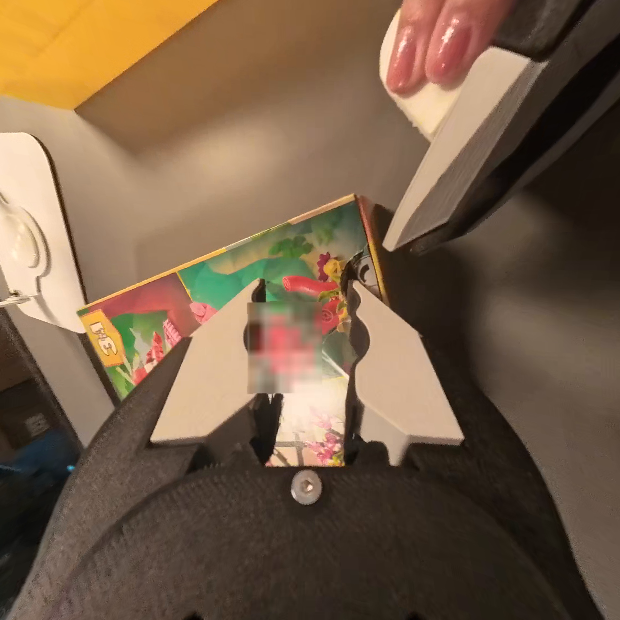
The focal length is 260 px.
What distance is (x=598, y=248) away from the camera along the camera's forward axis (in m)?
0.141

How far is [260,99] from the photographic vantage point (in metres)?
0.179

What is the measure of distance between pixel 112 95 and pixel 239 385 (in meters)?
0.287

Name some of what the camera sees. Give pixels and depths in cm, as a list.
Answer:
- printed box [234, 268]: 15.9 cm
- grey table [234, 134]: 19.2 cm

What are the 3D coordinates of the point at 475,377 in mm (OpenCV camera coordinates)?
(118, 48, 186)

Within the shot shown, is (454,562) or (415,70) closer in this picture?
(454,562)

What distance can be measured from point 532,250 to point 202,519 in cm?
19.6

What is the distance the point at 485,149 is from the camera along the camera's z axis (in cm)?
7.5

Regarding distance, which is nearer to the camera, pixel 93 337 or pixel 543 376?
pixel 543 376

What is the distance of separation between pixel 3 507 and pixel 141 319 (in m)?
4.264

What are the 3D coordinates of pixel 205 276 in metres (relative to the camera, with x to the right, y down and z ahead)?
(-0.068, -0.021, 0.168)

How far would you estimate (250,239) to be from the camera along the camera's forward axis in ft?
0.493

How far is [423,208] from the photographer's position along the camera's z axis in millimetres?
94

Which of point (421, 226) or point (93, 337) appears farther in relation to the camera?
point (93, 337)

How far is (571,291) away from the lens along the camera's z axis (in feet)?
0.496

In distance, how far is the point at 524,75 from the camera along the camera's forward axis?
6.2cm

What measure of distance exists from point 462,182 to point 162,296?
18.8cm

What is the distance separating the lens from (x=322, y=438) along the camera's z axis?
0.576 feet
